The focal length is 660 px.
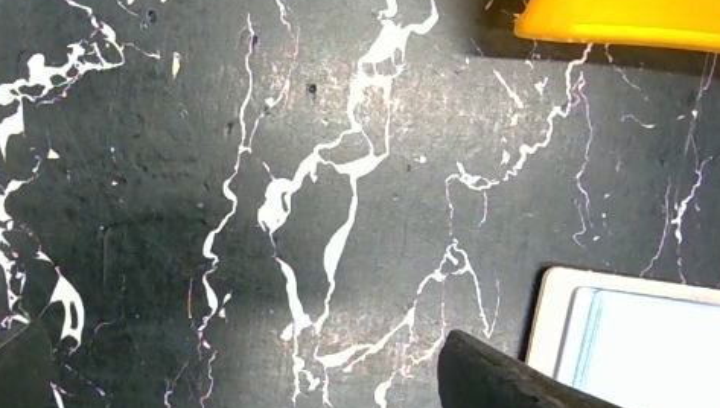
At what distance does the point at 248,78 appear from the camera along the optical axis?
0.244 m

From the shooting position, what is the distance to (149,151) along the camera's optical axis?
0.781 ft

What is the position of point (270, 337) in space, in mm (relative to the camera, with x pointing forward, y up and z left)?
(251, -52, 35)

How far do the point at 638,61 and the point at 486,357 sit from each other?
186 millimetres

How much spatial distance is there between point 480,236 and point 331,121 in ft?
0.239

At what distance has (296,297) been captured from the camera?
0.252 meters

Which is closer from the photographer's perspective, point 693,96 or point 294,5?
point 294,5

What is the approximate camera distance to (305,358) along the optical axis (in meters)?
0.254

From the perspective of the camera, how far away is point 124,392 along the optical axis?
0.791 ft

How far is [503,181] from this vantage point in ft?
0.869

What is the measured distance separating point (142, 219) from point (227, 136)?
0.147ft

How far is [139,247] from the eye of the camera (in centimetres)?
23.9

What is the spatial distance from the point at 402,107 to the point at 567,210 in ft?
0.249

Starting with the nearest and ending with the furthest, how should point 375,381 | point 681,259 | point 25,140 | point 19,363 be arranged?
point 19,363 < point 25,140 < point 375,381 < point 681,259

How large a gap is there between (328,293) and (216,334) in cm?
4.6

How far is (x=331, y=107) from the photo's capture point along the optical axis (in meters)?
0.251

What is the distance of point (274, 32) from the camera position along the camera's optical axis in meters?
0.245

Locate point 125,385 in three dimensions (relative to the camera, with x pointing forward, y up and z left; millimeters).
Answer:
(241, -71, 91)

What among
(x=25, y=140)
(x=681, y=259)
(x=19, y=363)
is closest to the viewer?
(x=19, y=363)

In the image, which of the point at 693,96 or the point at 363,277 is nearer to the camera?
the point at 363,277

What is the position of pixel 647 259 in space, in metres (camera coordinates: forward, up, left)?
(0.278, -0.023, -0.111)

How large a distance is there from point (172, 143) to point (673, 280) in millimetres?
203

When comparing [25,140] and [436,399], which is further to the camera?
[436,399]
